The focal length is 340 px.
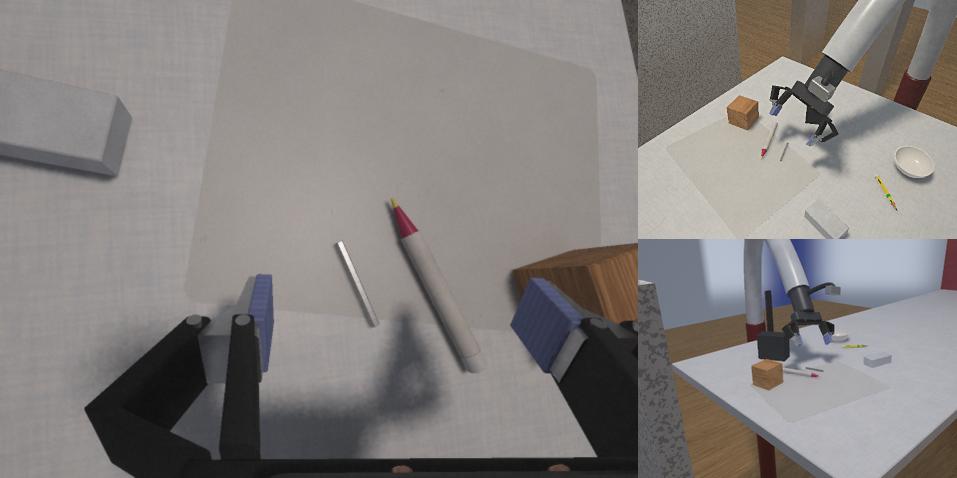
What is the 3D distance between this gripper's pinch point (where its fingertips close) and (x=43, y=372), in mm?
184

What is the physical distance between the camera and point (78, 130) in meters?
0.170

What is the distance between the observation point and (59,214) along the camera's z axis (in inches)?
7.32

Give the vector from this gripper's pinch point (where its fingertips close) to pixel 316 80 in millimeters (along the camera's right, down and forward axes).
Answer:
(-34, -133, 91)

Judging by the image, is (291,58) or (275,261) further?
(291,58)

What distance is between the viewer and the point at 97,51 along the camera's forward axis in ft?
0.661

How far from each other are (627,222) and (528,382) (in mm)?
158

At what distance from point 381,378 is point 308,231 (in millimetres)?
103

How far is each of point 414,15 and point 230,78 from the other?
0.489 ft

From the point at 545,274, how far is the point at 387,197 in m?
0.111

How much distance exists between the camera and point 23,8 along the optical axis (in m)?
0.196

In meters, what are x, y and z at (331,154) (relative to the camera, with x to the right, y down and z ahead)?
(0.008, -0.056, 0.225)

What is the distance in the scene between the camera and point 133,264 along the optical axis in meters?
0.190

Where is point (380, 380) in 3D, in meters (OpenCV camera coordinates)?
(0.038, 0.089, 0.212)

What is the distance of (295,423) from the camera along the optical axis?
198mm

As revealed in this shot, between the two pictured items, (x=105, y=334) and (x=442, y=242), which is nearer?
(x=105, y=334)

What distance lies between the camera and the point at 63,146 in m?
0.168

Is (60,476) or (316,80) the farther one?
(316,80)

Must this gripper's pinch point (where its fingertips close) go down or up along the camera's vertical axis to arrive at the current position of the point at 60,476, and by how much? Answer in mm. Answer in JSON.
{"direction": "down", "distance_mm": 94}

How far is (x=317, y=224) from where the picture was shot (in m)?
0.216

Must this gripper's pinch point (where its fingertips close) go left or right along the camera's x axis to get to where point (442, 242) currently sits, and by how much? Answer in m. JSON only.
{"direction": "right", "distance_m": 0.054}

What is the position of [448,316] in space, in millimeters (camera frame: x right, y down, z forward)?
(82, 49, 214)

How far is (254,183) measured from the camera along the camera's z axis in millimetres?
211

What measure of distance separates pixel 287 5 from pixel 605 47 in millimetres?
277
